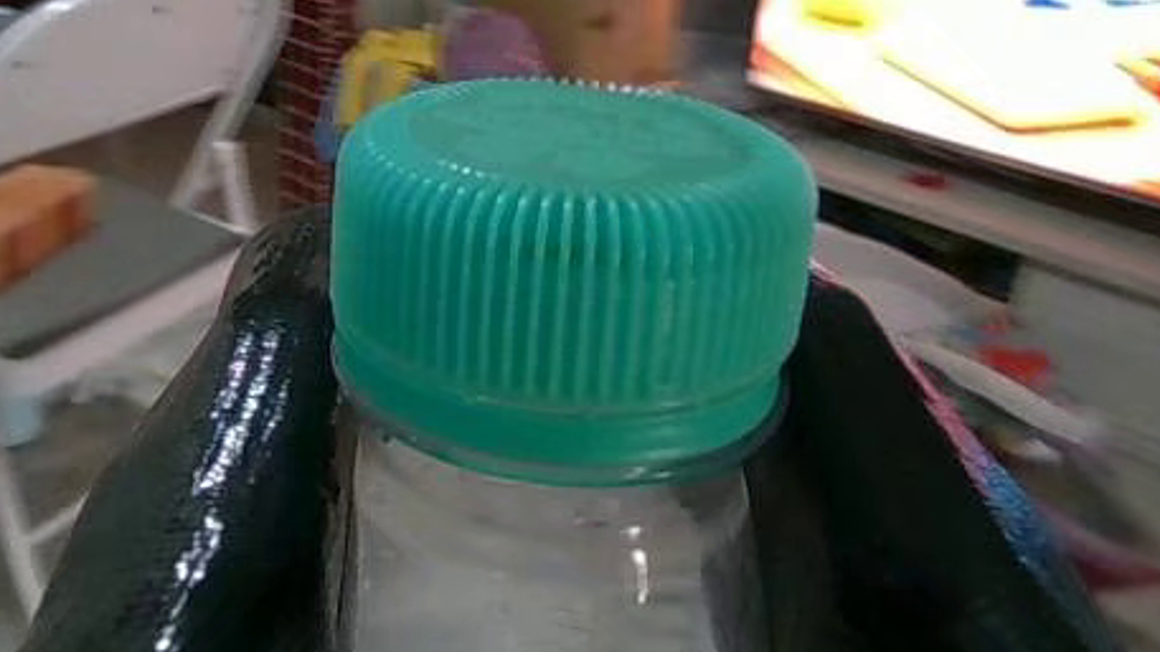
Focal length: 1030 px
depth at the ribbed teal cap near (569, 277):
6.0 cm.
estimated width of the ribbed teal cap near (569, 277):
3.1 cm.
